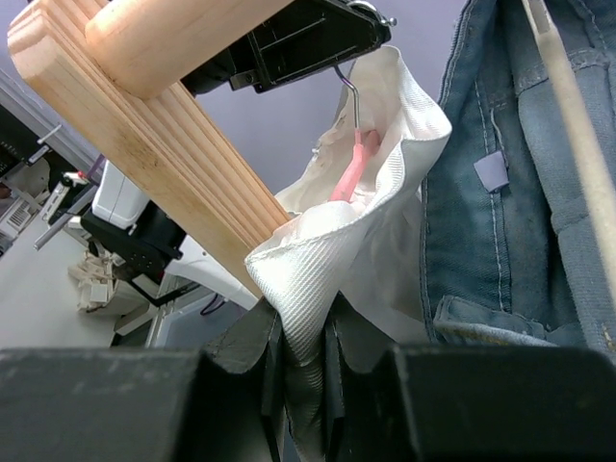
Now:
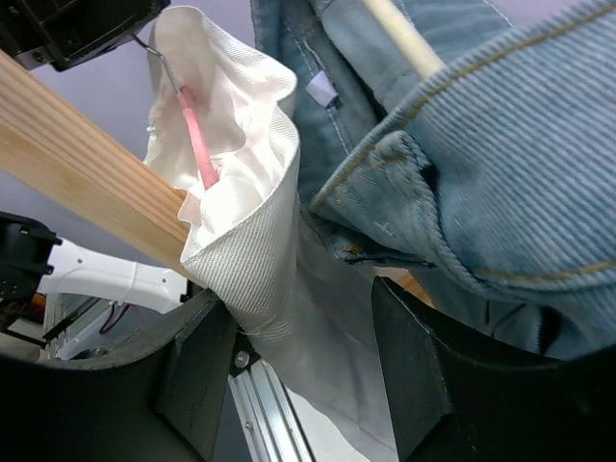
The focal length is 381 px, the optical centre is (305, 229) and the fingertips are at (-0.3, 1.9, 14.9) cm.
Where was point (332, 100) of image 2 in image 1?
[500, 187]
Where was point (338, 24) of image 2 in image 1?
[537, 113]
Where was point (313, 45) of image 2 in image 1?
[499, 120]
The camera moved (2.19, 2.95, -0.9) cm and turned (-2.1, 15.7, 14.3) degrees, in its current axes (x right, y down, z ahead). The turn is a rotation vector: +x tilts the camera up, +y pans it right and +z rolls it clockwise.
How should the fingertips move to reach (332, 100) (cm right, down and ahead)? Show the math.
In image 1: (500, 187)
Lens distortion: small
Corrected for the turn = (500, 187) rotated by (2.1, -15.7, -14.3) degrees = (367, 146)
Shift in y = 146 − 100 = 46 px
Pixels from centre = 146 − 229 = -83 px
Depth = (focal length × move down − pixels from centre × move ahead) ÷ shift = (381 × 2.95 − (-83) × (-0.9)) ÷ 46 = (1123.95 − 74.7) ÷ 46 = 1049.25 ÷ 46 = 22.8 cm
Right of the camera = (x − centre x) × depth ÷ focal length = (332 − 305) × 22.8 ÷ 381 = 1.6 cm
Down from the camera = (y − centre y) × depth ÷ focal length = (100 − 229) × 22.8 ÷ 381 = -7.7 cm
Offset = (right, down, depth) − fingertips = (1.6, -7.7, 22.8) − (-0.3, 1.9, 14.9) = (1.9, -9.6, 7.9) cm
Would closing now pinch that exact spot? no
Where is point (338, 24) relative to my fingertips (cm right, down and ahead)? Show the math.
In image 1: (537, 113)
Lens distortion: small
Corrected for the turn = (537, 113) rotated by (2.1, -15.7, -14.3) degrees = (382, 74)
Shift in y = 74 − 24 = 50 px
Pixels from centre = 74 − 229 = -155 px
Depth = (focal length × move down − pixels from centre × move ahead) ÷ shift = (381 × 2.95 − (-155) × (-0.9)) ÷ 50 = (1123.95 − 139.5) ÷ 50 = 984.45 ÷ 50 = 19.7 cm
Right of the camera ≈ 1.7 cm
Down from the camera ≈ -10.8 cm
Offset = (right, down, depth) − fingertips = (1.7, -10.8, 19.7) − (-0.3, 1.9, 14.9) = (2.0, -12.7, 4.8) cm
Would closing now pinch that exact spot? no
